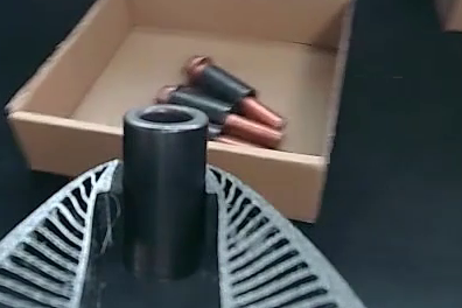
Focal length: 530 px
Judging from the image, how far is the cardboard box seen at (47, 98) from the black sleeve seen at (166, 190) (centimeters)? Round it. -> Just about 21 cm.
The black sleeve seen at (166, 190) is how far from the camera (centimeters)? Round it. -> The black sleeve seen at (166, 190) sits about 11 cm away.
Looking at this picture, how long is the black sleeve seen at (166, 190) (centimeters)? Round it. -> Maybe 4 cm.
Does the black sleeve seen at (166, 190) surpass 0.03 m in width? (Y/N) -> N
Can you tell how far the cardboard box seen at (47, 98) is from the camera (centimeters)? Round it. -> The camera is 31 cm from the cardboard box seen at (47, 98).
